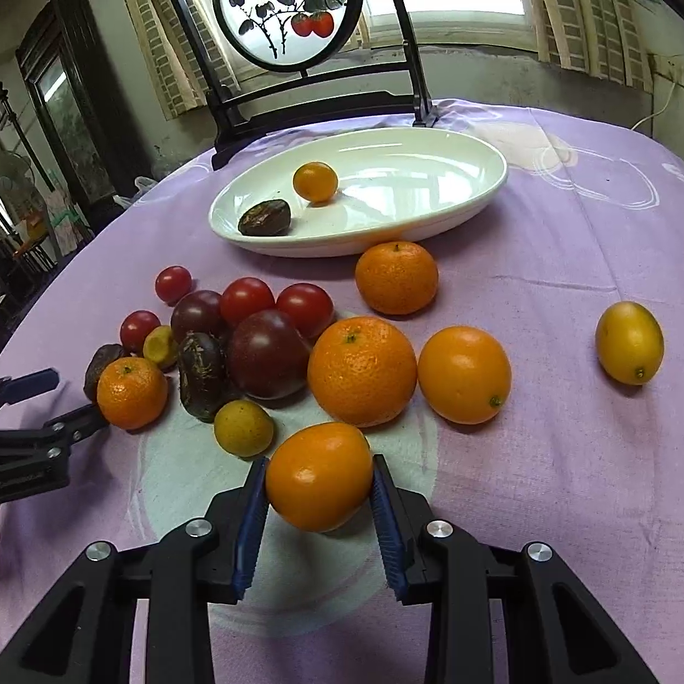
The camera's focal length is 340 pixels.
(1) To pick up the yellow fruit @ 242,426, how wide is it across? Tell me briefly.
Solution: Just about 26 mm.
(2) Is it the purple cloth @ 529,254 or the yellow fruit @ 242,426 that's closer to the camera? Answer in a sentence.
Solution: The yellow fruit is closer.
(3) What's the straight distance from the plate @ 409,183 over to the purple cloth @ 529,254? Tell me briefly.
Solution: ~130 mm
